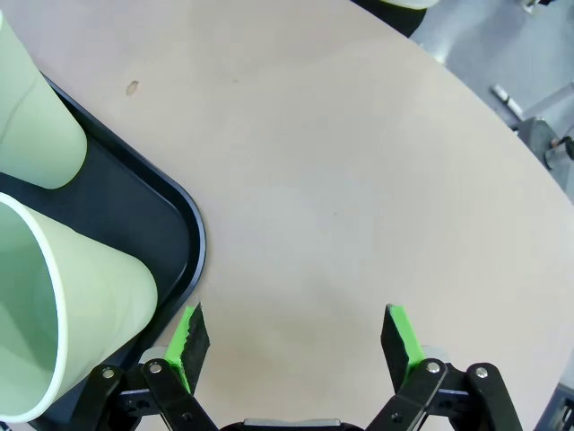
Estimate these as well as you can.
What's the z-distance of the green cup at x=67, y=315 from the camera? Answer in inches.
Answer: Estimated at 3.3 inches.
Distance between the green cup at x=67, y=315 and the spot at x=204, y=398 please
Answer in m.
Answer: Approximately 0.180 metres.
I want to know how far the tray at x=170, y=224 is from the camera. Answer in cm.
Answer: Depth: 24.1 centimetres.
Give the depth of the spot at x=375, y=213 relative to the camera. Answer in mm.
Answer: 268 millimetres or so.
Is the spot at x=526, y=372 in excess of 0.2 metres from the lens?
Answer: Yes.
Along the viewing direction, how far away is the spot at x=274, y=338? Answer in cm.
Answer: The spot at x=274, y=338 sits about 24.2 centimetres away.
